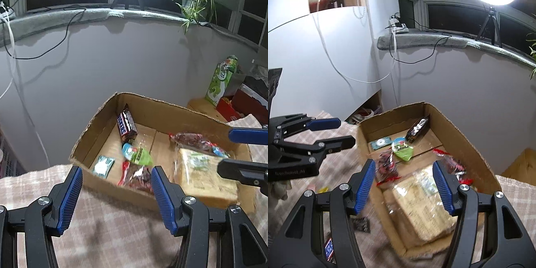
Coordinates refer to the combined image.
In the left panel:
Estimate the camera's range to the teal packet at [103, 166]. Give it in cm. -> 23.7 centimeters
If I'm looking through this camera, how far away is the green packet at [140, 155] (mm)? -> 237 millimeters
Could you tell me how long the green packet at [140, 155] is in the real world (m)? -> 0.049 meters
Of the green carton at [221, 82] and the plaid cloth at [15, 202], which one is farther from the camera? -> the green carton
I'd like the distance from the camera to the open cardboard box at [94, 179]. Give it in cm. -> 18.0 centimeters
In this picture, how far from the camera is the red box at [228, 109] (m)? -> 0.733 meters
